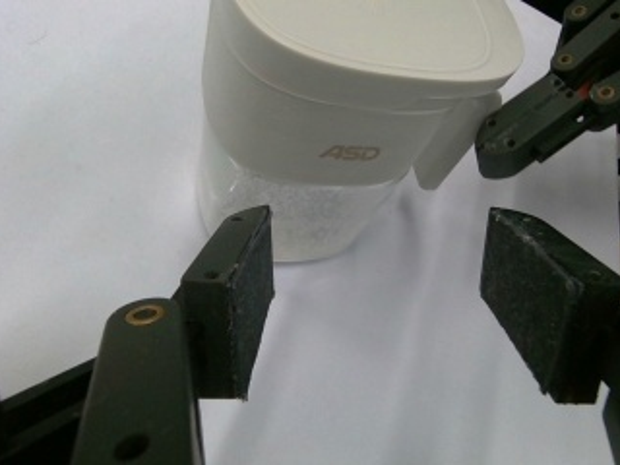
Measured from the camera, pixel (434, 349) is 19.0cm away.
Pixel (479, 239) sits 22.7cm from the camera.
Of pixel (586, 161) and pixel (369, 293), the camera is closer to pixel (369, 293).
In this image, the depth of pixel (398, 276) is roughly 20.2cm.
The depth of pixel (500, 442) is 17.7cm.
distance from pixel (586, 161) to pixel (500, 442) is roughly 21.5cm
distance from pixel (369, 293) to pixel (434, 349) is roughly 4.0cm
